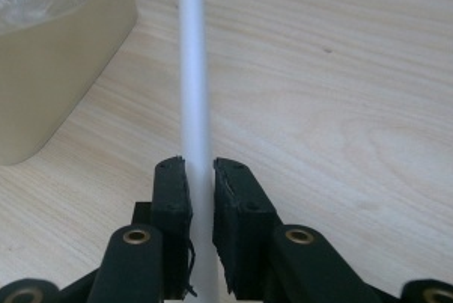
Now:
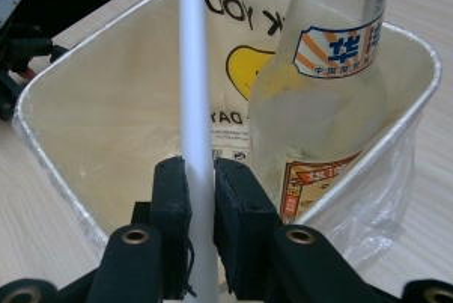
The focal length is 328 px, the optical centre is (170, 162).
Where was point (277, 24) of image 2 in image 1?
out of view
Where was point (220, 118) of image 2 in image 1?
out of view
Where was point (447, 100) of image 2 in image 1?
out of view
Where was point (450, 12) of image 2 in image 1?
out of view
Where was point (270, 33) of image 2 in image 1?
out of view
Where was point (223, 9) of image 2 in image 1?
out of view
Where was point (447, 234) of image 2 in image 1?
out of view
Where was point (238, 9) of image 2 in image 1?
out of view
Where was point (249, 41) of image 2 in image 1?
out of view
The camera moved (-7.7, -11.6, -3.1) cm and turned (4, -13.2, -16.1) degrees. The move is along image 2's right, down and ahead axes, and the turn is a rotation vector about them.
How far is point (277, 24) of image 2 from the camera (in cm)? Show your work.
Same point in image 1: out of view, so can't triangulate
Estimated depth: about 19.6 cm
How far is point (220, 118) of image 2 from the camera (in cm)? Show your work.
Same point in image 1: out of view, so can't triangulate
Estimated depth: about 30.4 cm
